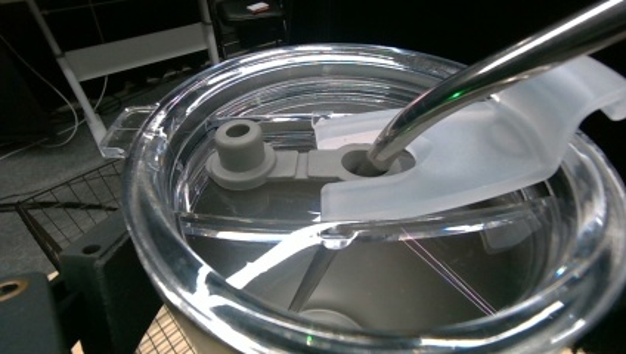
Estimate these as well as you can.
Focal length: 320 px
In this picture, how far from the camera is the spot at column 89, row 71?
(A) 5.07 meters
(B) 1.61 meters
(C) 3.46 meters
(D) 2.36 meters
B
Report the depth value at the spot at column 164, row 65.
(A) 1.01 meters
(B) 2.05 meters
B
Please identify which of the spot at column 98, row 117 and the spot at column 31, row 70 is nearest the camera.
(A) the spot at column 31, row 70
(B) the spot at column 98, row 117
A
Find the real distance, not the image one, between the spot at column 31, row 70 and the spot at column 133, row 53.
(A) 0.14 meters
(B) 0.79 meters
(C) 0.25 meters
(D) 0.45 meters
D
How far does the camera sit from the spot at column 8, row 171?
(A) 1.44 meters
(B) 0.85 meters
(C) 0.30 meters
(D) 0.51 meters
A
Between the spot at column 164, row 65 and the spot at column 16, row 89, what's the distance?
(A) 1.76 meters
(B) 0.86 meters
B
what is distance of the spot at column 16, row 89 to the camera
(A) 1.31 meters
(B) 0.62 meters
A
Say the depth of the spot at column 133, row 53.
(A) 0.86 meters
(B) 1.71 meters
B
